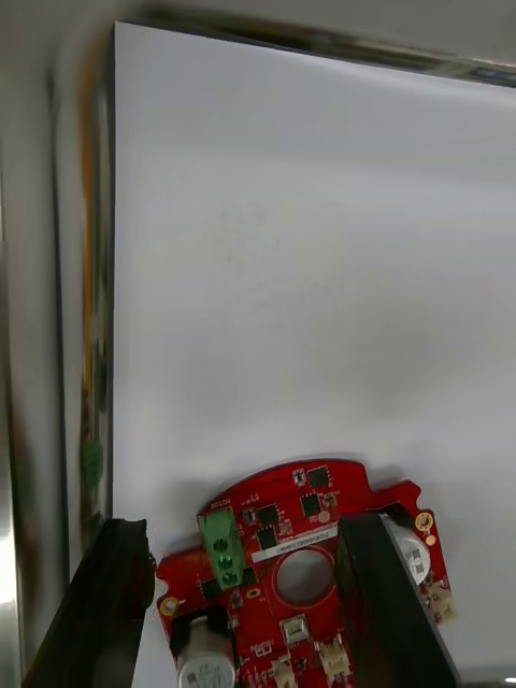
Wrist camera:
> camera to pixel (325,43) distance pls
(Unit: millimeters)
about 102mm
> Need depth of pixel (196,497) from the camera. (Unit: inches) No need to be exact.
about 5in
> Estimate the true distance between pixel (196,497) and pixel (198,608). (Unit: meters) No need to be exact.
about 0.03m
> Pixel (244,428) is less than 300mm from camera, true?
yes
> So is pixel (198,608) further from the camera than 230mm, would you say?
no
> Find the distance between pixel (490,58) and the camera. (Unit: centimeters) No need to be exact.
about 11cm
